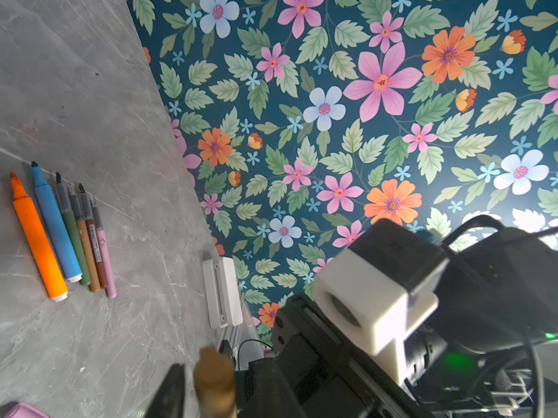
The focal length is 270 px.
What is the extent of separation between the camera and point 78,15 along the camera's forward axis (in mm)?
371

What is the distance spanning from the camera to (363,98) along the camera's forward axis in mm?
648

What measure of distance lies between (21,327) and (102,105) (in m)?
0.307

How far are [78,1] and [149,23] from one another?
23.2 cm

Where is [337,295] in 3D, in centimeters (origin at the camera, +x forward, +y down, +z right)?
(12.0, 3.5, 2.3)

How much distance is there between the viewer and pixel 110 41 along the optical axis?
0.436 metres

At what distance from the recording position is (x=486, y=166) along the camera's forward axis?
2.258 ft

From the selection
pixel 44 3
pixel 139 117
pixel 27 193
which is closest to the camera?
pixel 27 193

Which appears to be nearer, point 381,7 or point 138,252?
point 138,252

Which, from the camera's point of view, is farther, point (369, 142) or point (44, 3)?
point (369, 142)

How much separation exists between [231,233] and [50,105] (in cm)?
53.1

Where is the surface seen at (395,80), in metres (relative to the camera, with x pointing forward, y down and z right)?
(0.636, -0.248, 0.232)

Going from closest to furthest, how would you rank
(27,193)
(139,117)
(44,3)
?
(27,193) < (44,3) < (139,117)

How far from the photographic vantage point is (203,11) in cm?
58.9

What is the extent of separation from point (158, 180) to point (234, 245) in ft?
1.110

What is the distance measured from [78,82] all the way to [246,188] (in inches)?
17.37

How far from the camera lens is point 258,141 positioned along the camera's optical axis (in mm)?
681

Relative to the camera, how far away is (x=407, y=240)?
128mm

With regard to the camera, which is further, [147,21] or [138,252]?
[147,21]

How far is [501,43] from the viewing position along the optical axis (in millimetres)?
617

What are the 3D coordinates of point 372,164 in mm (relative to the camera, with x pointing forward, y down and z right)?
(693, -95, 208)

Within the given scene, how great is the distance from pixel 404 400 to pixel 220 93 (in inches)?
25.07

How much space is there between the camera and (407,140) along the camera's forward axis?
674 millimetres
